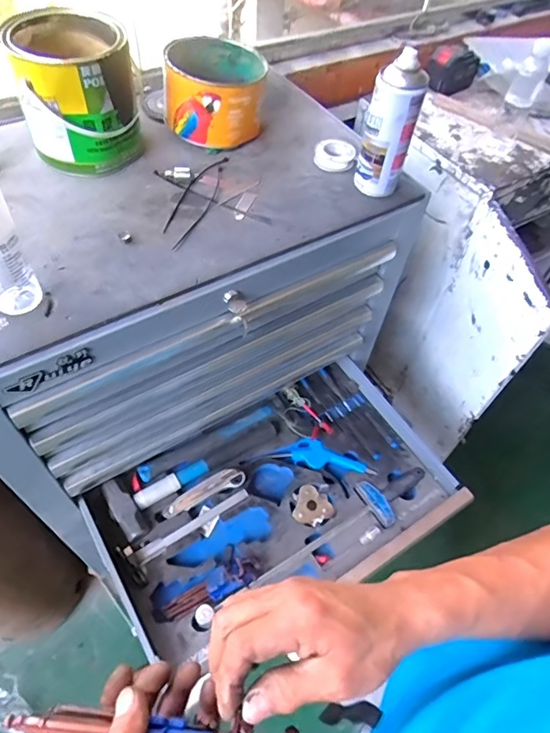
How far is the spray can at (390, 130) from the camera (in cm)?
70.4
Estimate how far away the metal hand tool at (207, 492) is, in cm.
89.5
